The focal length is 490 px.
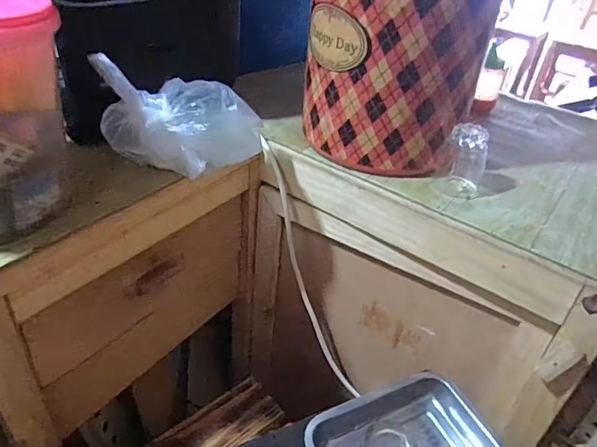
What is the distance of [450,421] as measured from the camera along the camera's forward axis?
0.747m

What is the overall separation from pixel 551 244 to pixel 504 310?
123 mm

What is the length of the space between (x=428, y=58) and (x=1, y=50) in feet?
1.638

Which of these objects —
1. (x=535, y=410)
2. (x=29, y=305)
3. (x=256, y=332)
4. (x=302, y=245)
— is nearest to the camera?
(x=29, y=305)

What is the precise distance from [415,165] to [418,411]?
15.23 inches

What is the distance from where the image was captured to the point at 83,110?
73.8 centimetres

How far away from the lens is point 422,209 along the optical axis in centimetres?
70.7

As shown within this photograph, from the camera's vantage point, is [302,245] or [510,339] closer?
[510,339]

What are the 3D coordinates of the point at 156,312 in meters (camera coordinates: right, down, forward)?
(-0.259, 0.162, 0.886)

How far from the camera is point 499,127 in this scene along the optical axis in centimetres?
97.1

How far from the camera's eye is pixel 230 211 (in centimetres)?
89.0

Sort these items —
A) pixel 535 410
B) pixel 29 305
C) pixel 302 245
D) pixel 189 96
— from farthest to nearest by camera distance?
pixel 302 245 > pixel 535 410 > pixel 189 96 > pixel 29 305

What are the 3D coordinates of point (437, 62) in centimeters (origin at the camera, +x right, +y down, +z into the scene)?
(18.9, -21.7, 65.8)

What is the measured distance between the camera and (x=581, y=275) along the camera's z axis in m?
0.604

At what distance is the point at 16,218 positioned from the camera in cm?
55.9

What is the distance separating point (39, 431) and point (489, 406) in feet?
2.269

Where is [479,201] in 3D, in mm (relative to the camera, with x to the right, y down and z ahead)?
(269, -32, 724)

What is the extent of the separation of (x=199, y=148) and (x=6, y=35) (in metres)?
0.258

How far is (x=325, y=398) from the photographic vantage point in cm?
106.0

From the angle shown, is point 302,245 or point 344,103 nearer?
point 344,103

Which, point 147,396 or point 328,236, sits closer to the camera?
point 328,236

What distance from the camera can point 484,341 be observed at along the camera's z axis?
0.769m

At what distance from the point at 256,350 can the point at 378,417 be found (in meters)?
0.395
